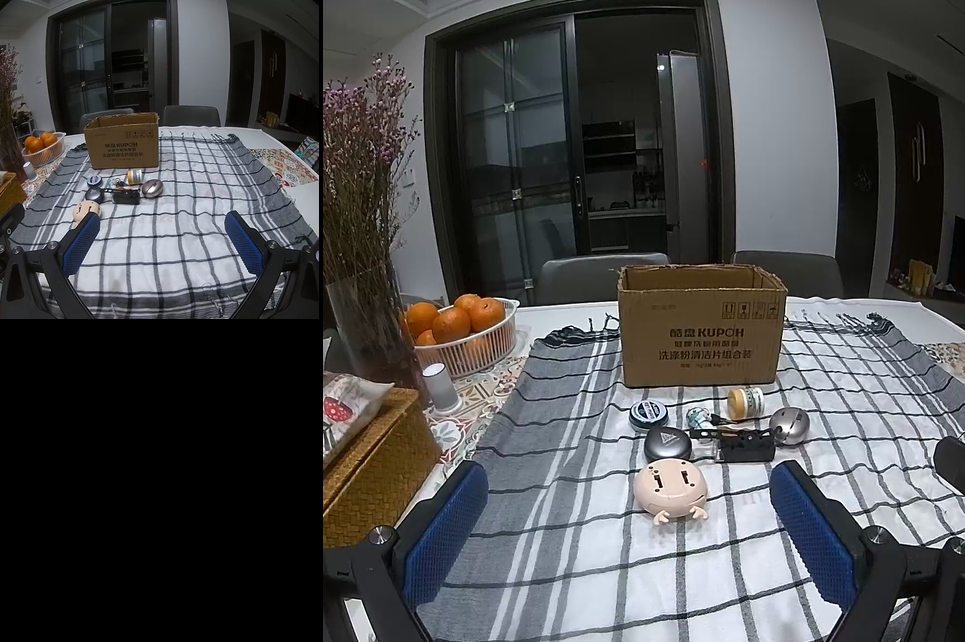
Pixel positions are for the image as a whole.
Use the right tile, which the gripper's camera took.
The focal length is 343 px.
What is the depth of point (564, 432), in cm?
42.7
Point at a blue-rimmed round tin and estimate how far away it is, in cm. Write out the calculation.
Position in the image: (647, 416)
Edges: (629, 416), (667, 411)
Size in the image = √((667 - 629)² + (416 - 411)²) = 38 px
Physical size ≈ 4.8 cm
Distance = focal length · physical size / size in the image = 343 · 4.8 / 38 = 43.3 cm
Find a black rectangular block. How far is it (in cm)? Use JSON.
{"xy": [746, 449], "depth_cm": 35.2}
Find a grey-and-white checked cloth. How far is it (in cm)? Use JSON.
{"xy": [577, 589], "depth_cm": 24.0}
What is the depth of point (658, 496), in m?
0.29
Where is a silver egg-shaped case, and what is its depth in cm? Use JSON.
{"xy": [789, 425], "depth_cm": 36.5}
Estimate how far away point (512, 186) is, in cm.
152.7
